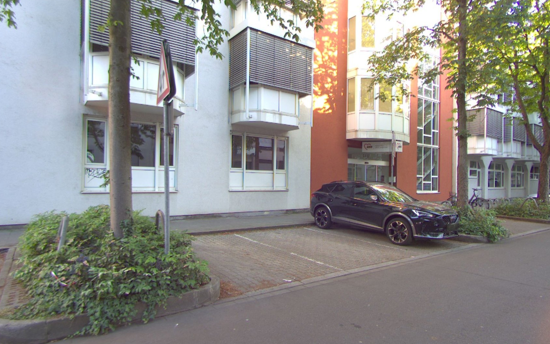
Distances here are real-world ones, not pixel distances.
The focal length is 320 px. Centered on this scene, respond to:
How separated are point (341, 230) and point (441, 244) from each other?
2.69m

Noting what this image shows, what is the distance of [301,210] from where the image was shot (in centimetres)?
1364

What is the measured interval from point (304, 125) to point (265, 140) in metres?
2.76

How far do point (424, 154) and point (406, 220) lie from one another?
686 inches

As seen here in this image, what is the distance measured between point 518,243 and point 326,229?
4839 millimetres

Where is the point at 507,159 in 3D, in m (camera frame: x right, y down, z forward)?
(19.88, -1.03, 28.11)

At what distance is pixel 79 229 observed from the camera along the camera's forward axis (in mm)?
4920

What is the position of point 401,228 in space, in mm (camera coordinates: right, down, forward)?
(3181, 1365, 8158)

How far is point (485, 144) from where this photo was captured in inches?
883

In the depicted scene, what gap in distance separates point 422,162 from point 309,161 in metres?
10.9

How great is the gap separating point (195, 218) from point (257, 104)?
425cm

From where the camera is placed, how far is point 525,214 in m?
14.0

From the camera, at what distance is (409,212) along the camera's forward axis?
314 inches

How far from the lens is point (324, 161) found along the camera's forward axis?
14956mm

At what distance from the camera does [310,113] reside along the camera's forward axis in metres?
14.4

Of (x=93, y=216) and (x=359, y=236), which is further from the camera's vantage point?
(x=359, y=236)

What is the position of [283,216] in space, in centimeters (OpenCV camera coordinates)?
(31, 155, 1158)

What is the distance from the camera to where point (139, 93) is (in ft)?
28.1

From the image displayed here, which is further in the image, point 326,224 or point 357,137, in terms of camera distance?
point 357,137

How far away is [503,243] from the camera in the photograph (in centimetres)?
827

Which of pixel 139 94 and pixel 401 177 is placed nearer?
pixel 139 94

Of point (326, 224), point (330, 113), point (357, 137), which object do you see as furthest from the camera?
point (357, 137)

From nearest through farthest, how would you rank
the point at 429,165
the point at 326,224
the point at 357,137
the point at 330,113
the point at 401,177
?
the point at 326,224 < the point at 330,113 < the point at 357,137 < the point at 401,177 < the point at 429,165
